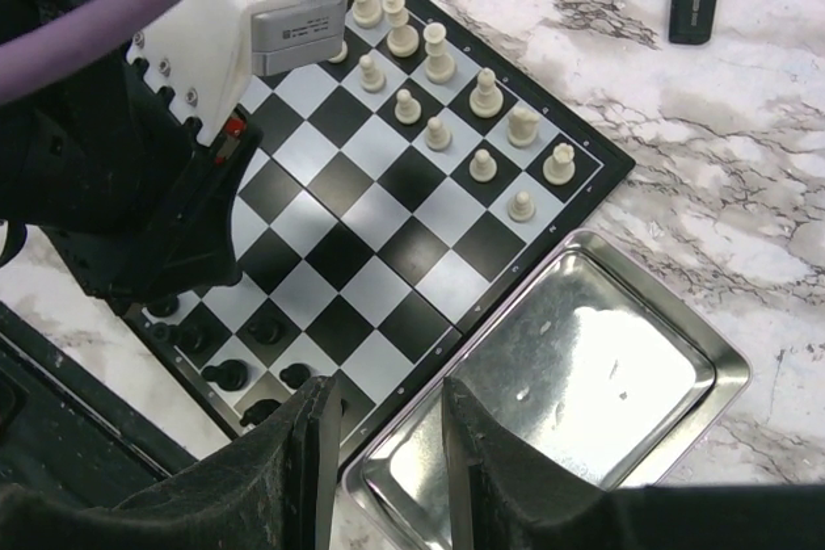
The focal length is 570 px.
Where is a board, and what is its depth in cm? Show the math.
Pixel: (383, 248)
Endpoints: (187, 388), (505, 60)
Apparent size = sqrt((505 - 187)^2 + (388 - 60)^2) = 457 px
Actual size: about 28.0 cm
Distance from the camera = focal length * actual size / apparent size = 570 * 28.0 / 457 = 34.9 cm
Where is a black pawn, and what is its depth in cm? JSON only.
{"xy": [226, 374], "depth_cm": 33.6}
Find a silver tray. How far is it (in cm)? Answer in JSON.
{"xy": [603, 373], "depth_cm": 32.7}
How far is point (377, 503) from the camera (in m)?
0.336
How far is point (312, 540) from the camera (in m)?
0.106
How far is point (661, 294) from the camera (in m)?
0.328
